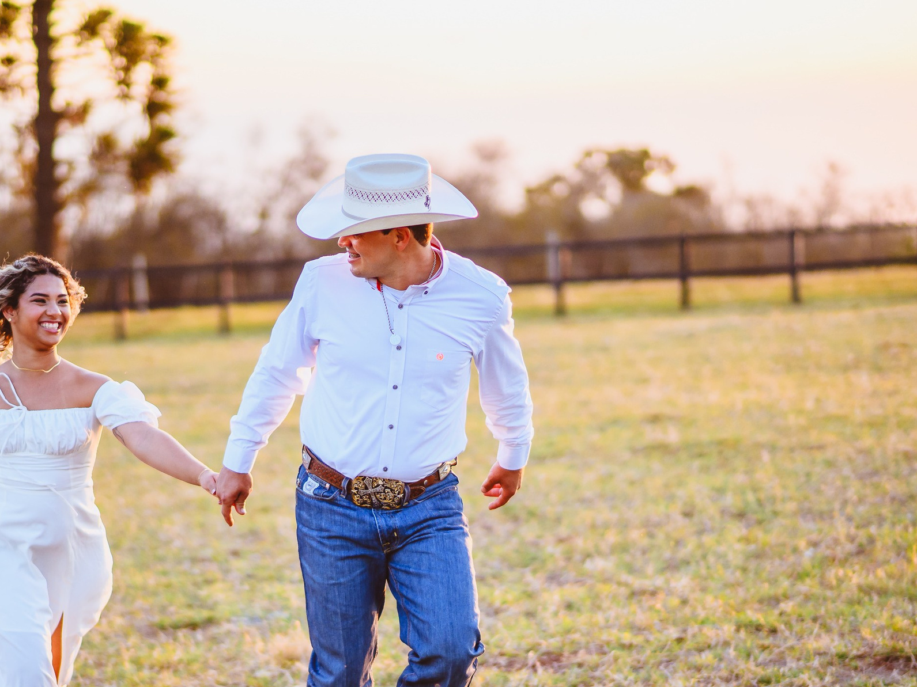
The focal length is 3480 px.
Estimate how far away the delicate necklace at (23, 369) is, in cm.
883.0
